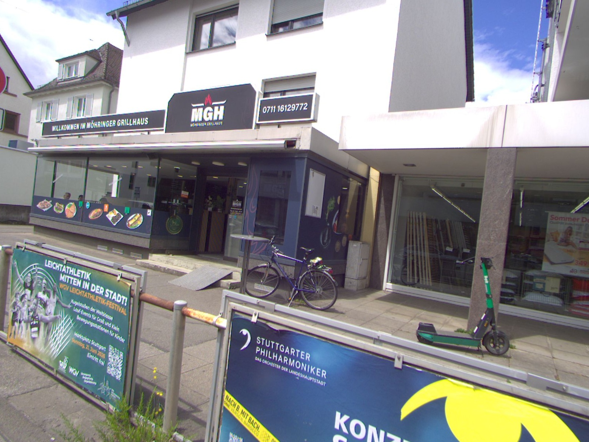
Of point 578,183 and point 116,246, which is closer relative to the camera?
point 578,183

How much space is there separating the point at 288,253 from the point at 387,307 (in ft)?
7.29

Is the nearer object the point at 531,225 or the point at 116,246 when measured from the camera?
the point at 116,246

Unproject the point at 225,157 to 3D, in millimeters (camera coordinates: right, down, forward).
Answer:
(-1494, -1307, 7898)

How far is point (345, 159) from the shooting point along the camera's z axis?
8107 mm

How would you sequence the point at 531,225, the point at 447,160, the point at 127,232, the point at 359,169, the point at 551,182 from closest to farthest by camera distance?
the point at 447,160
the point at 551,182
the point at 359,169
the point at 127,232
the point at 531,225

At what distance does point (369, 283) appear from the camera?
9061mm

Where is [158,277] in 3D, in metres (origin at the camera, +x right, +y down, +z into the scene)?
(-2.90, 1.16, 7.75)

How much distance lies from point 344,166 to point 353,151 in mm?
978

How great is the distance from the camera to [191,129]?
8582 millimetres

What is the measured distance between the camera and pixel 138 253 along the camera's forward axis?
9484 millimetres

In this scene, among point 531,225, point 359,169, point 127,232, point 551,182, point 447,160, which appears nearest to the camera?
point 447,160

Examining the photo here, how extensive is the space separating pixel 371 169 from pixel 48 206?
10.3 metres

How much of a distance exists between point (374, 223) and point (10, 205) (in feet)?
57.3

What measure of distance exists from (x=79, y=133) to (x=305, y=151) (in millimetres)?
8344

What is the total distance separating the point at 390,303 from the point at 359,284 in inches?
47.6

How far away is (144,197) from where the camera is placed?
15512 millimetres

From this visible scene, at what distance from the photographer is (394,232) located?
899cm

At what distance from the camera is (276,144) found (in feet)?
22.0

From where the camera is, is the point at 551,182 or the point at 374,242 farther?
the point at 374,242

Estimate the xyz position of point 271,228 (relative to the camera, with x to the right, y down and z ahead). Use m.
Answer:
(-0.44, 0.15, 7.19)

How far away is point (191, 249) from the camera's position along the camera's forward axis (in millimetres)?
10019

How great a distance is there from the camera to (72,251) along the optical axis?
1010cm
